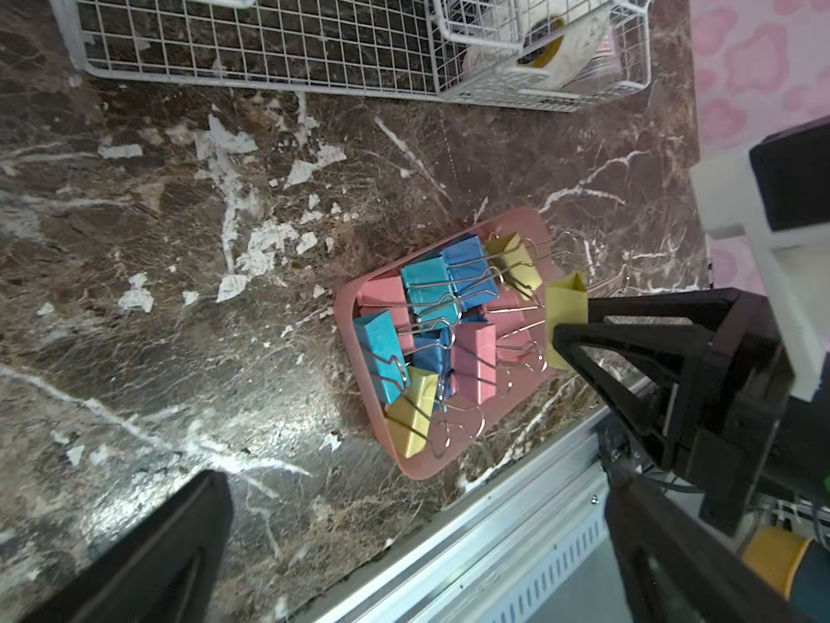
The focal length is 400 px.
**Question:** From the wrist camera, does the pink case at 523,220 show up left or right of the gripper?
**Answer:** I'd say right.

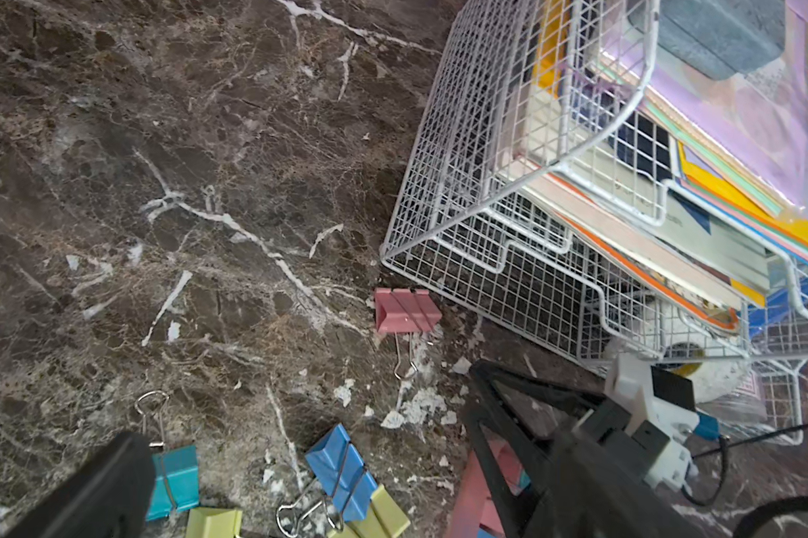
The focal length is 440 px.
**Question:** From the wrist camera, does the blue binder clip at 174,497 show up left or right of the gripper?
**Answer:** I'd say left.

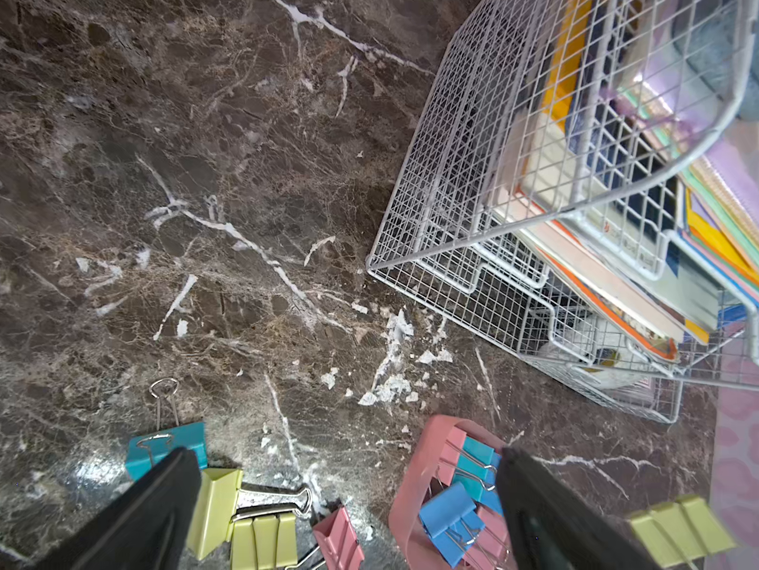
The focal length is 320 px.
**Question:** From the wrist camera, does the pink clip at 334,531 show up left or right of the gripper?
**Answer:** I'd say left.

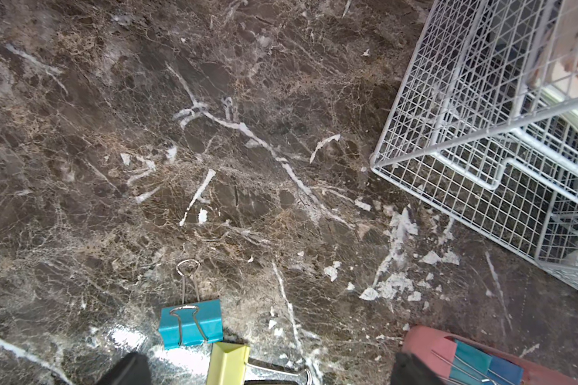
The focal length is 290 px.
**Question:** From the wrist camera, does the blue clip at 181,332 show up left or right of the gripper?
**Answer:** I'd say left.

